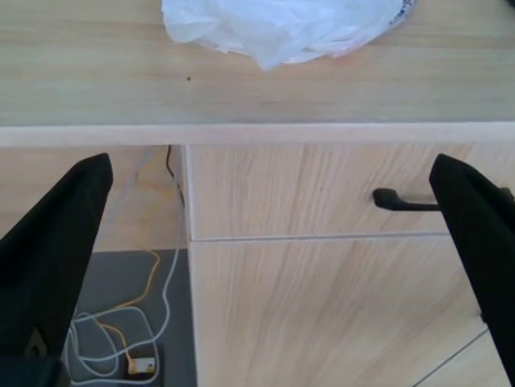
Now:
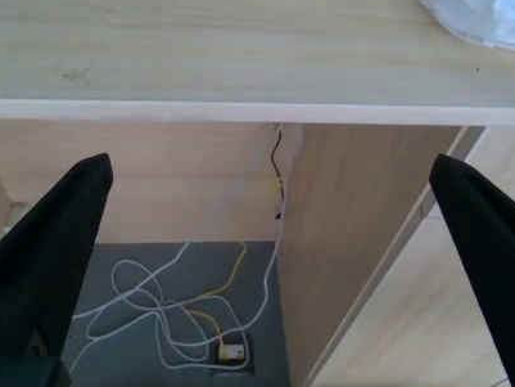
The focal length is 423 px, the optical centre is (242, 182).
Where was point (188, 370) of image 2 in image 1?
[95, 386]
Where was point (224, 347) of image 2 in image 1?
[133, 361]
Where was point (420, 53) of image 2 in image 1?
[128, 62]
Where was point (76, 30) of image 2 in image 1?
out of view
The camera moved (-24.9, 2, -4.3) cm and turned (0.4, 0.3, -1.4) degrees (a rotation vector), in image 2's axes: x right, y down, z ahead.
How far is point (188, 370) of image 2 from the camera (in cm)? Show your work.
Same point in image 1: (95, 386)
Lens distortion: small
With the camera's turn undone = (95, 386) rotated by (-0.4, -0.3, 1.4) degrees = (87, 386)
Shift in x = 87 − 188 = -101 px
Pixels from centre = 87 − 242 = -155 px
Depth = (focal length × move right − pixels from centre × move ahead) / shift = (423 × (-24.9) − (-155) × (-4.3)) / (-101) = (-10532.7 − 666.5) / (-101) = -11199.2 / (-101) = 110.9 cm
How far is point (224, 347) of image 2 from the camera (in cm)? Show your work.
Same point in image 1: (133, 361)
Lens distortion: small
With the camera's turn undone = (133, 361) rotated by (-0.4, -0.3, 1.4) degrees = (126, 362)
Shift in x = 126 − 224 = -98 px
Pixels from centre = 126 − 242 = -116 px
Depth = (focal length × move right − pixels from centre × move ahead) / shift = (423 × (-24.9) − (-116) × (-4.3)) / (-98) = (-10532.7 − 498.8) / (-98) = -11031.5 / (-98) = 112.6 cm
